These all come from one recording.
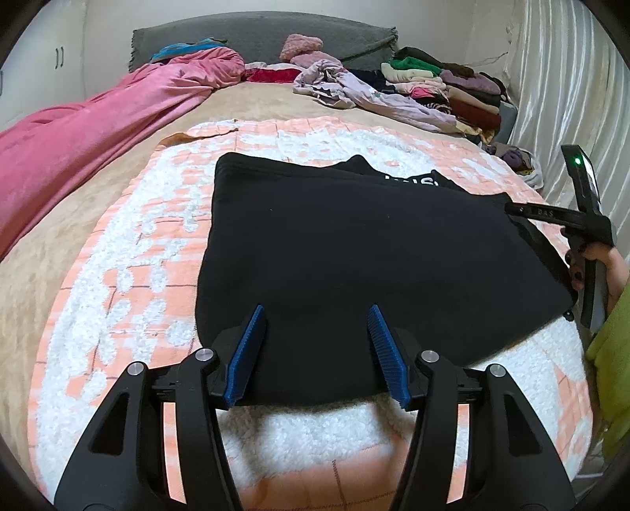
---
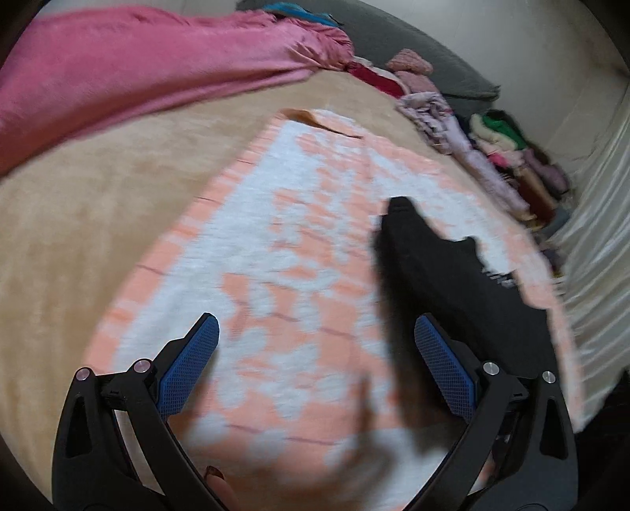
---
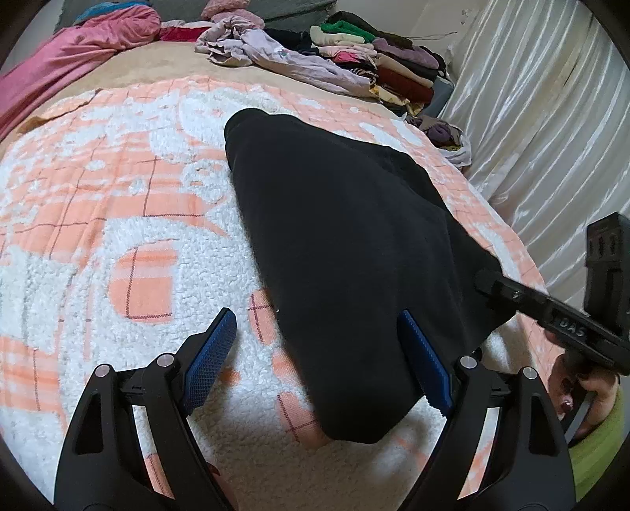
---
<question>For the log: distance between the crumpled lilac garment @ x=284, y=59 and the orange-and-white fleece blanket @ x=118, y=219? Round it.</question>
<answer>76 cm</answer>
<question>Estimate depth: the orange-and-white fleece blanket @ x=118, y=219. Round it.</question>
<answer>13 cm</answer>
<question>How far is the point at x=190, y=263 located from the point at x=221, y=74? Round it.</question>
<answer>54 cm</answer>
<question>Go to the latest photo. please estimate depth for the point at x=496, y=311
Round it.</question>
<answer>16 cm</answer>
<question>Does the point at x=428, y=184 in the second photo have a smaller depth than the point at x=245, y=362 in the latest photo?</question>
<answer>no</answer>
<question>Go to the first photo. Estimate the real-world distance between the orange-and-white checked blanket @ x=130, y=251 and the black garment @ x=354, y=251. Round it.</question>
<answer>19 cm</answer>
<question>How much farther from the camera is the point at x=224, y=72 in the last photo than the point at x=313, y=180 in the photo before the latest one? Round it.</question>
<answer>20 cm</answer>
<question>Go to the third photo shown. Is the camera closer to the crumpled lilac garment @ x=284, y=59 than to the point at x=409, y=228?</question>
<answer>no</answer>
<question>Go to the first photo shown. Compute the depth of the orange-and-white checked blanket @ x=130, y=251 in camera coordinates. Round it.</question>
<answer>17 cm</answer>
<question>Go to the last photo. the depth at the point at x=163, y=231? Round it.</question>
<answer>14 cm</answer>
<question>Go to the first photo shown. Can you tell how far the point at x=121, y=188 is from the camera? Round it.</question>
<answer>25 cm</answer>
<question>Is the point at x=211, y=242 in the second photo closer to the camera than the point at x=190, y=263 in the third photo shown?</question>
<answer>no</answer>
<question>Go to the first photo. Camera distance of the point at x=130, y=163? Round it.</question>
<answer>32 cm</answer>
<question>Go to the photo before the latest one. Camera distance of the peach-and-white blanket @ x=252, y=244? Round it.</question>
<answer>18 cm</answer>
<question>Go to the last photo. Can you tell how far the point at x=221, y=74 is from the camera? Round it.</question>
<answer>43 cm</answer>
